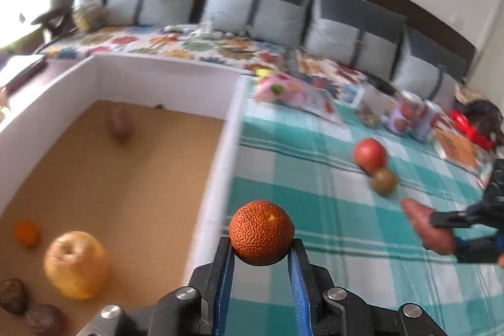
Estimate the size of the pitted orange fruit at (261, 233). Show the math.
Actual span ~ 3.0 cm
Endpoints: (246, 203), (276, 262)
Apparent span = sqrt((276 - 246)**2 + (262 - 203)**2) = 66 px
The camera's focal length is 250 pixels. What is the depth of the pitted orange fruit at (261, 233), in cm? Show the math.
Depth = focal length * actual span / apparent span = 250 * 3.0 / 66 = 11.4 cm
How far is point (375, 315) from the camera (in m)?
0.063
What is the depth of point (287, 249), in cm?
10.7
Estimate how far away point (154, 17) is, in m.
1.062
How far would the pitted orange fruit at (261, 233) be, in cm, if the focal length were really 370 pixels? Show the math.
Depth = focal length * actual span / apparent span = 370 * 3.0 / 66 = 16.8 cm
